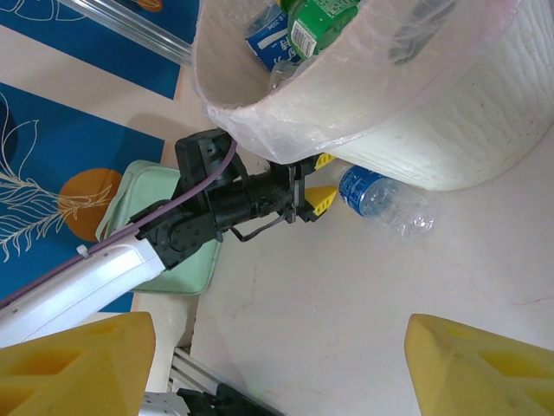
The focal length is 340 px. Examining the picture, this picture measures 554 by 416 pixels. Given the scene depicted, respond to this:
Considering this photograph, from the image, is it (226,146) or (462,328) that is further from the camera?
(226,146)

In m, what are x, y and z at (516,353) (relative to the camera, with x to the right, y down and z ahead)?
(0.051, 0.030, 0.071)

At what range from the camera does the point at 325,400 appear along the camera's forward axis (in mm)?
478

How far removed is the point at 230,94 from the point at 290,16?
89mm

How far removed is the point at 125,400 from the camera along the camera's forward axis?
79mm

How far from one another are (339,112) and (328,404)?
1.394ft

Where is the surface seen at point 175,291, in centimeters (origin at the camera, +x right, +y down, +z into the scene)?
(-21.3, 17.7, 72.1)

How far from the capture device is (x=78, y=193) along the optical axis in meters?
0.704

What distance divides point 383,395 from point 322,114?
369 millimetres

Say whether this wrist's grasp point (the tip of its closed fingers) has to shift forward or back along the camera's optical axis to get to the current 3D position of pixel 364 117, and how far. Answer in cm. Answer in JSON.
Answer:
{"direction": "forward", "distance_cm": 12.0}

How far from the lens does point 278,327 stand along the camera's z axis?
0.580 metres

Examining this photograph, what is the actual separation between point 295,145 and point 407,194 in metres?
0.248

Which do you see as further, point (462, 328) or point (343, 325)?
point (343, 325)

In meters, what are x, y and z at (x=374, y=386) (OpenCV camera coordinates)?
(0.125, 0.226, 0.428)

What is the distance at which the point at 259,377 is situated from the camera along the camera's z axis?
0.587 m

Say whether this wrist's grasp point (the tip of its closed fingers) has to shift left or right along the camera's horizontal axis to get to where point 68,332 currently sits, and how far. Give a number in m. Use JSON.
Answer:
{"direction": "left", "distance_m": 0.049}

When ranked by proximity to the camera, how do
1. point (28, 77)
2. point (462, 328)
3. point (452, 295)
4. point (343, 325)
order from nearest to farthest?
point (462, 328) < point (452, 295) < point (343, 325) < point (28, 77)

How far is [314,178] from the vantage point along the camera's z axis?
593mm

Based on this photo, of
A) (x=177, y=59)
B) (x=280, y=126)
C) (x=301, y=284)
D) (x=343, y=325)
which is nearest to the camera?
(x=280, y=126)

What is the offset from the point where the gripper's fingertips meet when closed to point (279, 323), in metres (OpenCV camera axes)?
(0.005, 0.163, 0.486)

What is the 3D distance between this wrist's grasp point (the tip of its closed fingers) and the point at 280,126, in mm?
160

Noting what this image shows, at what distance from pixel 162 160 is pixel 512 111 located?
0.723 metres

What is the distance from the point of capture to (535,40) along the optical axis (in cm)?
25.7

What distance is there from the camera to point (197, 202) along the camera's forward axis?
1.307 feet

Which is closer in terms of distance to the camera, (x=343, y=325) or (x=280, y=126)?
(x=280, y=126)

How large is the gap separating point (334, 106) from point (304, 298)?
40.1 centimetres

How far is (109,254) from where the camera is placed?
0.355m
